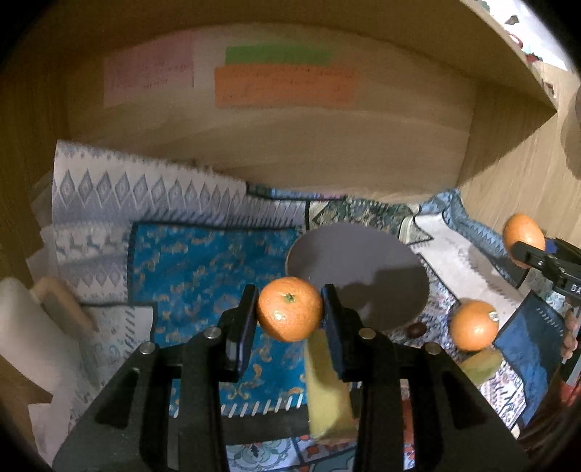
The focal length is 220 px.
How far is the surface at (x=433, y=298) from where the picture was taken in inches? A rough figure will do. -> 10 in
Depth to the grey plate @ (x=359, y=261), please. [inches] A rough figure will do. -> 12 in
How much extra distance from the camera does the surface at (x=244, y=127) have compared with the yellow fruit @ (x=328, y=391) in inches? A rough figure will do. -> 6 in
Now determine: the surface at (x=275, y=358) or the small tangerine @ (x=289, y=309), which is farther from the camera? -> The surface at (x=275, y=358)
What's the z-distance of the small dark nut @ (x=416, y=329) from the camera in inches? A rough figure will do. -> 8 in
